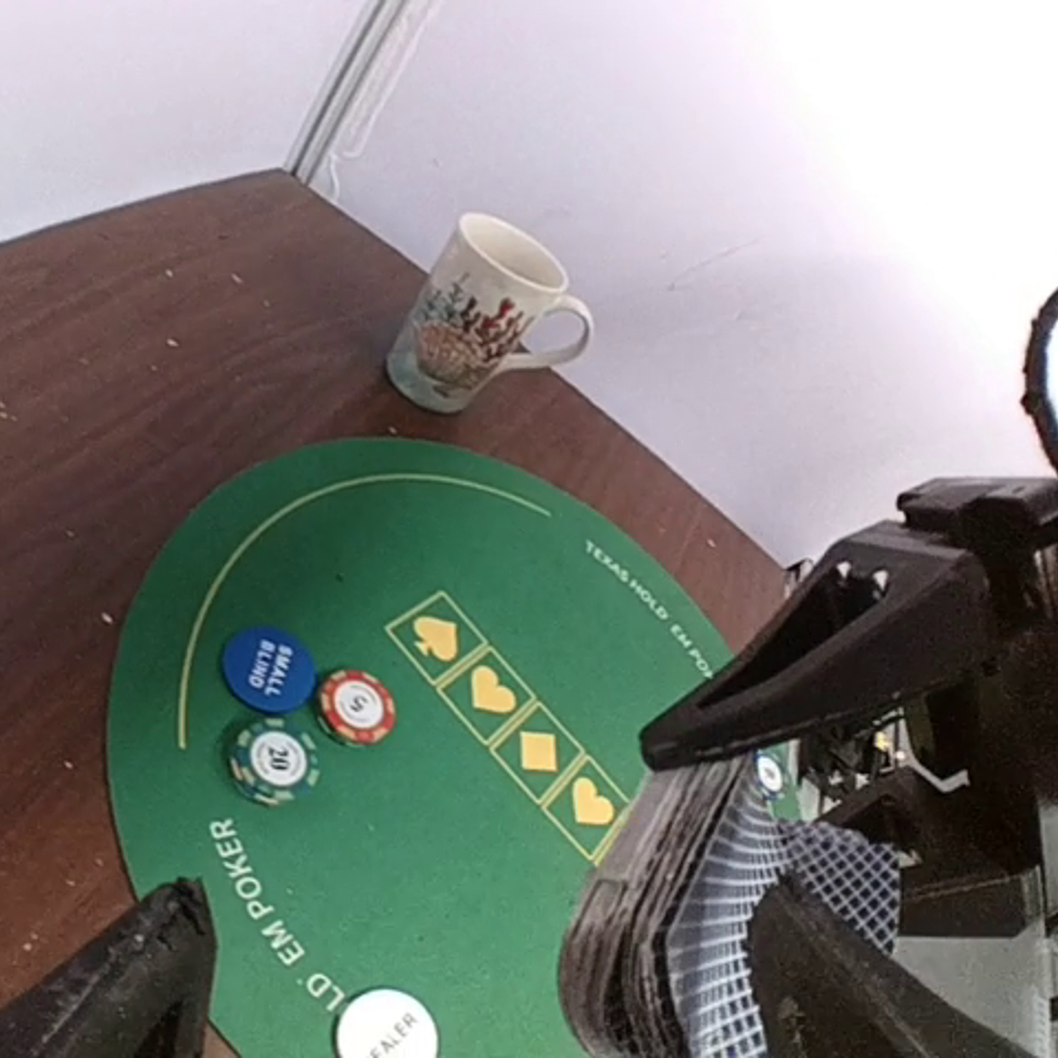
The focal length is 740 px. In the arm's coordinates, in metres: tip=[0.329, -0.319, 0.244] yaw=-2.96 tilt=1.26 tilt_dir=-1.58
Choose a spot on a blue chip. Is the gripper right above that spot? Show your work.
Blue chip: pixel (270, 671)
Spot straight below the gripper: (199, 1036)
Error right in the image ≈ 0.000 m
Error up in the image ≈ 0.180 m
Image right, in the arm's axes = (cos(yaw), sin(yaw)) = (cos(-2.96), sin(-2.96)) = (-0.984, -0.181)
Image up, in the arm's axes = (-sin(yaw), cos(yaw)) = (0.181, -0.984)
Move = error right × image right + error up × image up = 0.000 × (-0.984, -0.181) + 0.180 × (0.181, -0.984) = (0.033, -0.177) m
New position = tip + move = (0.329, -0.319) + (0.033, -0.177) = (0.362, -0.496) m
Distance to move = √(0.033² + (-0.177)²) = 0.180 m
Lined up (within 0.02 m)? 0.180 ≥ 0.02, so no
